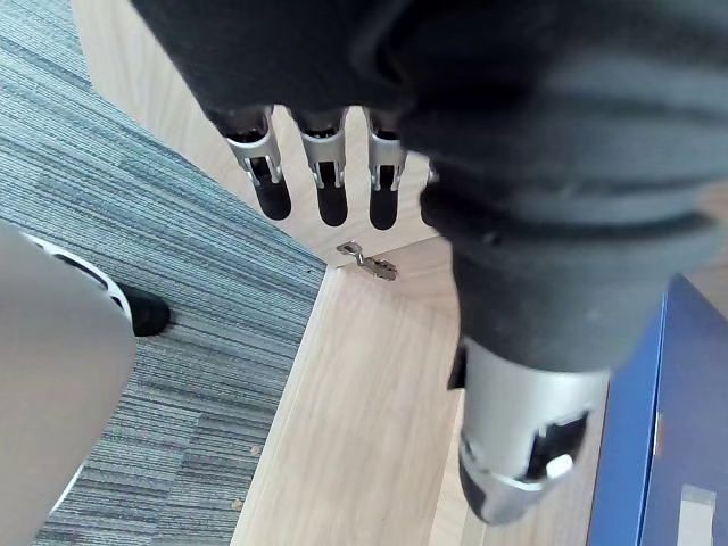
<question>depth of the spot at 176,346
Measure in inches.</question>
<answer>About 21.8 in.</answer>
<question>Where along the depth axis is the spot at 151,108, counting from the camera? Measure in inches.</question>
<answer>About 17.6 in.</answer>
<question>delta depth the spot at 130,234 vs the spot at 9,385? Measure in inches.</question>
<answer>About 16.2 in.</answer>
<question>Now determine: the spot at 397,482 or the spot at 170,123, which is farther from the camera?</question>
<answer>The spot at 397,482.</answer>
<question>How far is the spot at 472,380 from me, looking through this camera? Measure in inches.</question>
<answer>About 2.6 in.</answer>
<question>If you measured straight from the spot at 151,108 to the spot at 9,385 with a ruler, what would you get? Measure in inches.</question>
<answer>About 17.5 in.</answer>
